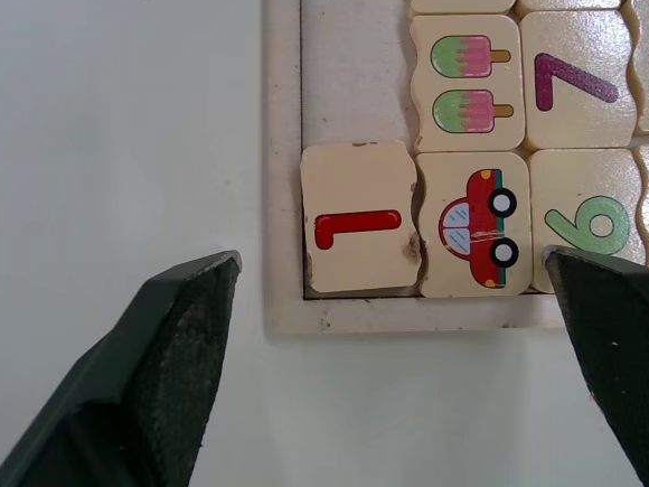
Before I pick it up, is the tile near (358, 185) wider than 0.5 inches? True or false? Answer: true
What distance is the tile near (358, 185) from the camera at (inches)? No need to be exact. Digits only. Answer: 4
